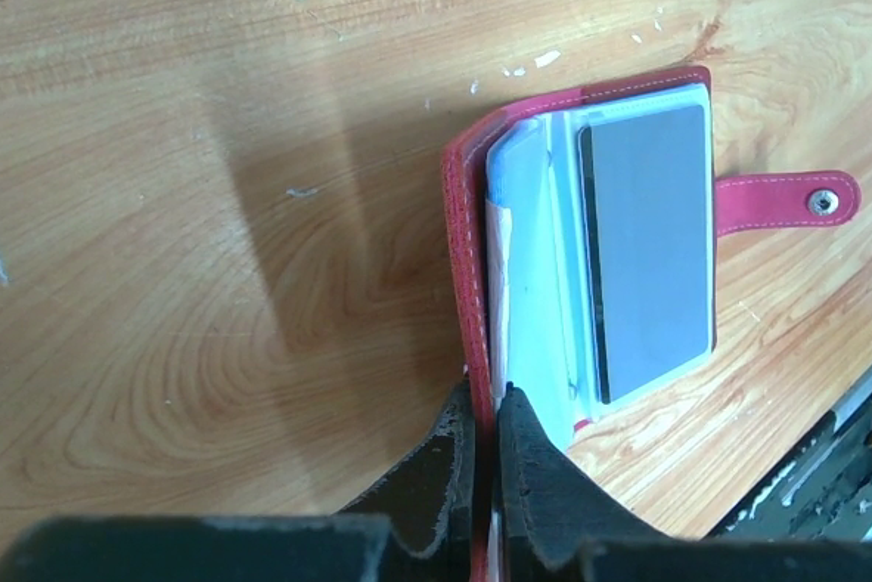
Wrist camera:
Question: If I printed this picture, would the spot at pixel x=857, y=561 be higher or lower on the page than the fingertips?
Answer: Lower

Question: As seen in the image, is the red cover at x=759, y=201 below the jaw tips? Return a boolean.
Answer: False

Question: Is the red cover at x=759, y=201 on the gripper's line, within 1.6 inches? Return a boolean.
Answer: False

